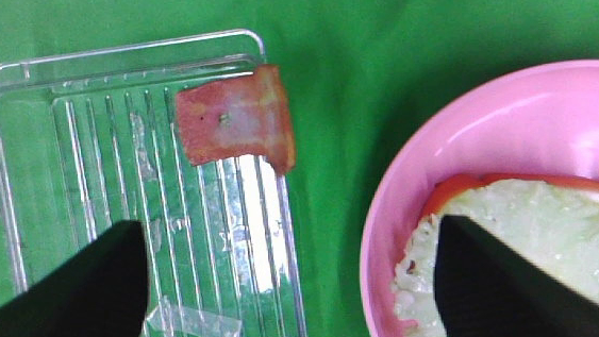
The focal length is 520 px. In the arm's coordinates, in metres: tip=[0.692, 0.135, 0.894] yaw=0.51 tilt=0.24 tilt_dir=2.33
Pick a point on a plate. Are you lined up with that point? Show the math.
Plate: pixel (504, 124)
Spot straight below the gripper: (302, 137)
Offset right in the picture ~ 0.102 m
Offset up in the picture ~ 0.010 m
Picture right, in the arm's axes = (cos(yaw), sin(yaw)) = (cos(0.51), sin(0.51)) = (0.873, 0.488)
Picture up, in the arm's axes = (-sin(yaw), cos(yaw)) = (-0.488, 0.873)
Move = offset right * picture right + offset up * picture up = 0.102 * (0.873, 0.488) + 0.010 * (-0.488, 0.873) = (0.084, 0.059) m
New position = tip + move = (0.692, 0.135) + (0.084, 0.059) = (0.776, 0.194) m
Length of the move = sqrt(0.084**2 + 0.059**2) = 0.103 m
Lined up (within 0.02 m)? 0.103 >= 0.02, so no
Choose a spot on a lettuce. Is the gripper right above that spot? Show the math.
Lettuce: pixel (531, 248)
Spot straight below the gripper: (302, 137)
Offset right in the picture ~ 0.111 m
Offset up in the picture ~ -0.046 m
Picture right, in the arm's axes = (cos(yaw), sin(yaw)) = (cos(0.51), sin(0.51)) = (0.873, 0.488)
Picture up, in the arm's axes = (-sin(yaw), cos(yaw)) = (-0.488, 0.873)
Move = offset right * picture right + offset up * picture up = 0.111 * (0.873, 0.488) + (-0.046) * (-0.488, 0.873) = (0.119, 0.014) m
New position = tip + move = (0.692, 0.135) + (0.119, 0.014) = (0.811, 0.149) m
Length of the move = sqrt(0.119**2 + 0.014**2) = 0.120 m
Lined up (within 0.02 m)? 0.120 >= 0.02, so no
